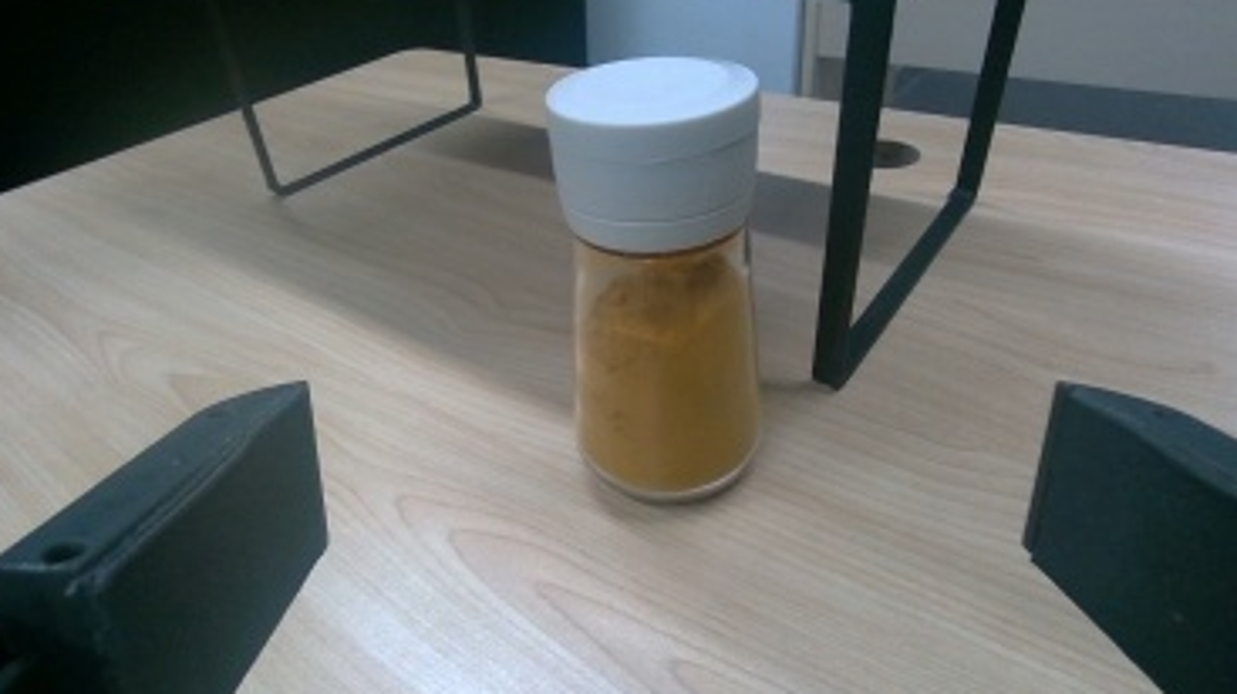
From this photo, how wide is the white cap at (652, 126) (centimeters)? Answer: 5.7
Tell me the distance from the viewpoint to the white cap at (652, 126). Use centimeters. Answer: 19.4
